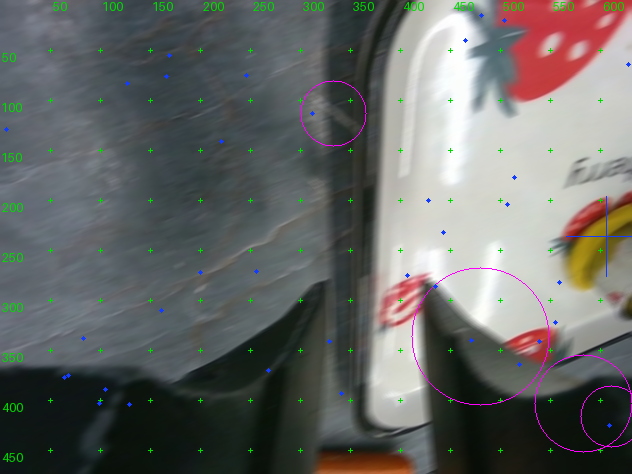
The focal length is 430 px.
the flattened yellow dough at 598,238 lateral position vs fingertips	Right by 13.4 centimeters
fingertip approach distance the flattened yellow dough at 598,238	8.3 centimeters
